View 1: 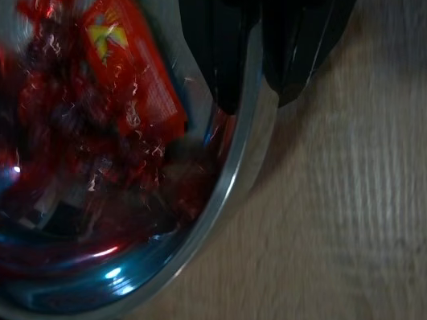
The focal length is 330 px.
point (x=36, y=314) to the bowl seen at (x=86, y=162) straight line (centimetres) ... 6.1
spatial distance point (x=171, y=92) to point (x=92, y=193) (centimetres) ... 5.9
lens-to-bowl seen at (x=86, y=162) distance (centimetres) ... 14.8
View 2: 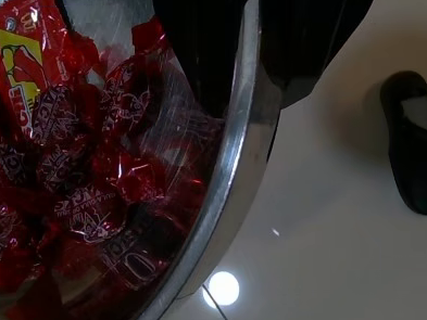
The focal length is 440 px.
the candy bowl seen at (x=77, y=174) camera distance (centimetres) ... 13.8
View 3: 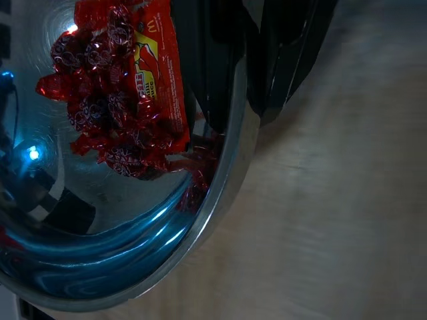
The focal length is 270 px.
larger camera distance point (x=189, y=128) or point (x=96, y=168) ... point (x=96, y=168)
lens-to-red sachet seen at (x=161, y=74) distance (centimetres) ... 13.1
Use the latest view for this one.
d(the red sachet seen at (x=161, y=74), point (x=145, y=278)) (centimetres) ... 9.1
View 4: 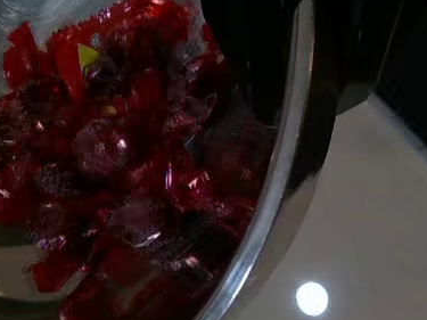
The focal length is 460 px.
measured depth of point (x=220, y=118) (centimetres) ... 11.7
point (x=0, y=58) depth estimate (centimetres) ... 16.8
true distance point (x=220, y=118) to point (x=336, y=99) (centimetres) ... 4.6
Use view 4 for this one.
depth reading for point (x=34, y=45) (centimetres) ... 16.0
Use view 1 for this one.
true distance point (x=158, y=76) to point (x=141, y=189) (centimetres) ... 4.8
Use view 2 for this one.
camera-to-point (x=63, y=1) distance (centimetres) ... 14.8
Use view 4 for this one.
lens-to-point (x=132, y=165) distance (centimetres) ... 12.8
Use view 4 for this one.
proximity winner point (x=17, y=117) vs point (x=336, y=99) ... point (x=336, y=99)
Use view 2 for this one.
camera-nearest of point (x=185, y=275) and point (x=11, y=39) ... point (x=185, y=275)
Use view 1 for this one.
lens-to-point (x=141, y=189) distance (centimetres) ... 14.0
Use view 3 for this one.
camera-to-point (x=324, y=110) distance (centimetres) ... 15.0
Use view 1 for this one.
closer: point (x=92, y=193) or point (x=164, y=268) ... point (x=164, y=268)
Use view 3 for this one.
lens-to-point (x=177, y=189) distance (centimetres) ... 12.9
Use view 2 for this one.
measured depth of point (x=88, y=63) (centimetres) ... 14.4
